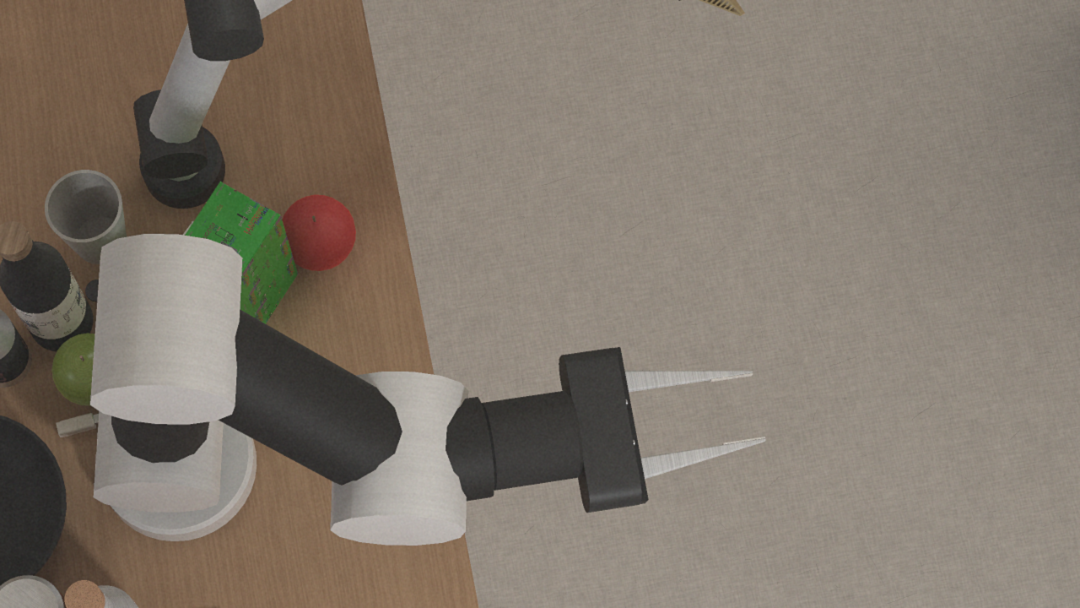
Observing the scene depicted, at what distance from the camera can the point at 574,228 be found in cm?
335.4

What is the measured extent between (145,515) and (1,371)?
189mm

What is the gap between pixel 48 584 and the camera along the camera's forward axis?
7.037ft

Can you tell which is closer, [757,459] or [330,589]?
[330,589]

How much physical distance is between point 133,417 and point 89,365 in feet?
1.176

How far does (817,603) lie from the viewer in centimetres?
319.6

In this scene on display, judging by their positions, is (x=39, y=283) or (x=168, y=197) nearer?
(x=39, y=283)

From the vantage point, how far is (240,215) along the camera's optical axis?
2204 mm

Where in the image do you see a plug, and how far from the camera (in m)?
[77, 425], 2.301 m

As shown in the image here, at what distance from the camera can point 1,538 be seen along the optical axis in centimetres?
227.7

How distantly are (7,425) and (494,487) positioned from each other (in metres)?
0.499

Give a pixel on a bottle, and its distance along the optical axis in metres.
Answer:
(41,288), 2.191 metres

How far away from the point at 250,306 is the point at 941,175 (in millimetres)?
1382

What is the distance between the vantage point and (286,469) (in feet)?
7.544

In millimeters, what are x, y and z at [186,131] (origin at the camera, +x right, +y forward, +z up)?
(-316, 2244, 154)

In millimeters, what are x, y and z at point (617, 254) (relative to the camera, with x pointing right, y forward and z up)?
(103, 3343, 66)

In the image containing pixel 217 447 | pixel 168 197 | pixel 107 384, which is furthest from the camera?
pixel 168 197

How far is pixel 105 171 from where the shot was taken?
2391mm

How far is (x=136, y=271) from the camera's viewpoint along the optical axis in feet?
6.134
